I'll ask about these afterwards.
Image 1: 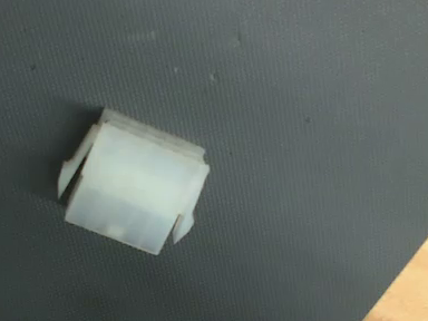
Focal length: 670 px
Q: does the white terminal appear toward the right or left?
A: Left.
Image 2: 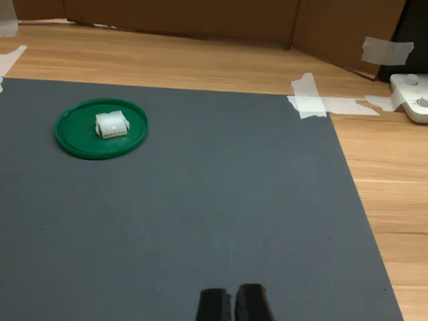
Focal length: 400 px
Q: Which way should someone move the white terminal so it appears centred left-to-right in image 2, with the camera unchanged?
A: Right.
